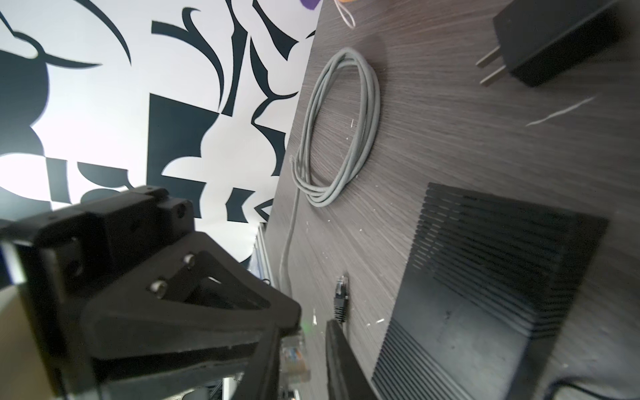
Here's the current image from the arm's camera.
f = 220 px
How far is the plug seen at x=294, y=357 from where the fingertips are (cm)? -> The fingertips are 1.0 cm from the plug seen at x=294, y=357.
